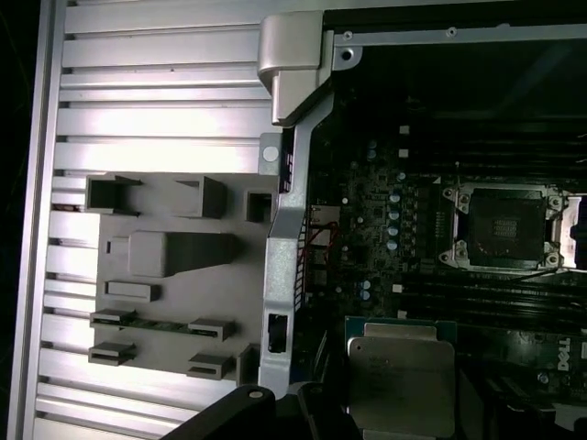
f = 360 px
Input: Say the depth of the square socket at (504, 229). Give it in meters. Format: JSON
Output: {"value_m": 0.280}
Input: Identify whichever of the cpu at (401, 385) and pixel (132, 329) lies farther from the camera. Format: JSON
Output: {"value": "pixel (132, 329)"}
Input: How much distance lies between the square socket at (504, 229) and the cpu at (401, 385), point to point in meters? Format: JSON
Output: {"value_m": 0.210}
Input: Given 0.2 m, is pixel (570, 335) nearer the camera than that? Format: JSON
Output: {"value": false}
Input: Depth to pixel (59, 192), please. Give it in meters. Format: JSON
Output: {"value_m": 0.373}
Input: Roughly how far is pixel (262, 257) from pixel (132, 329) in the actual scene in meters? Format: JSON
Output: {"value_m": 0.146}
